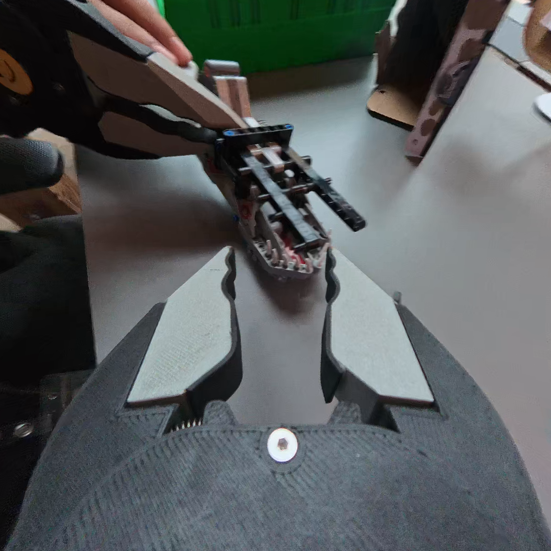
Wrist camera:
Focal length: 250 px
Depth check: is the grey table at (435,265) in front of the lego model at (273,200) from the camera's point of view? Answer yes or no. No.
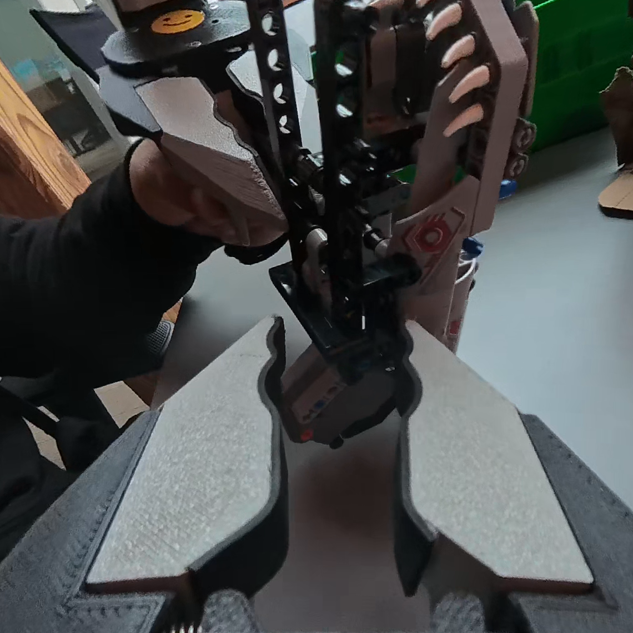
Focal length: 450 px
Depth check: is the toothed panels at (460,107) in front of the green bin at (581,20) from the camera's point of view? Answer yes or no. Yes.
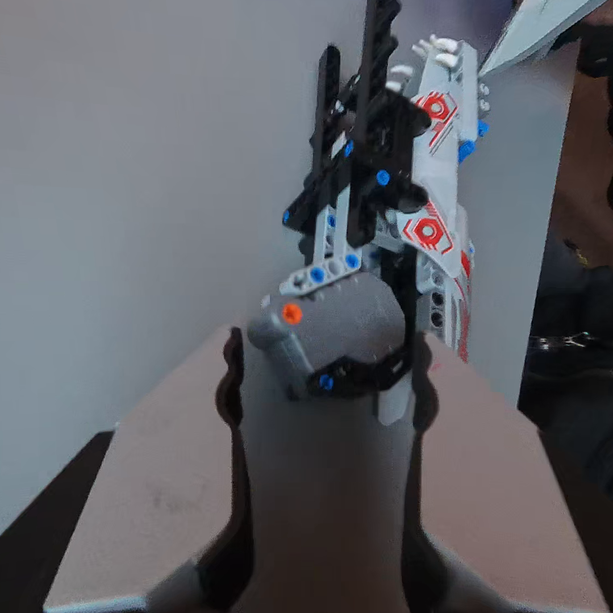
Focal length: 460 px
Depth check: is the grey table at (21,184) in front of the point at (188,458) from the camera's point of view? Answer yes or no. No.
